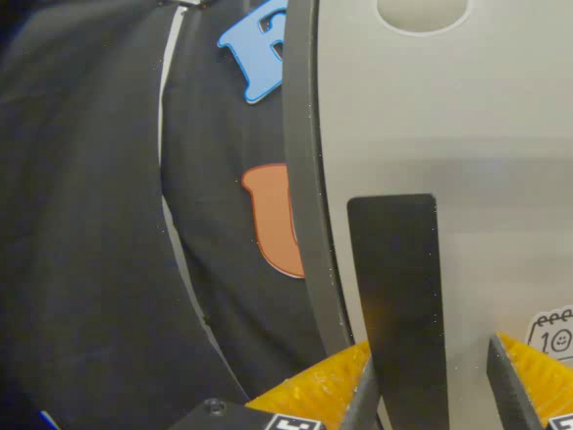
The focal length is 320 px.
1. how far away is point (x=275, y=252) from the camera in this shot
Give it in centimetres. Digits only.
80.9
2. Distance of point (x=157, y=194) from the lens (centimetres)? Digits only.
86.7
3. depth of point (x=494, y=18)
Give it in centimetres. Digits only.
10.8
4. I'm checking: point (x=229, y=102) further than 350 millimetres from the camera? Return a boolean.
True
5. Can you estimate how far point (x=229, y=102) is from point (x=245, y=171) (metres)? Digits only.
0.228
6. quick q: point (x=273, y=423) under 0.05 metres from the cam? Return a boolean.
False
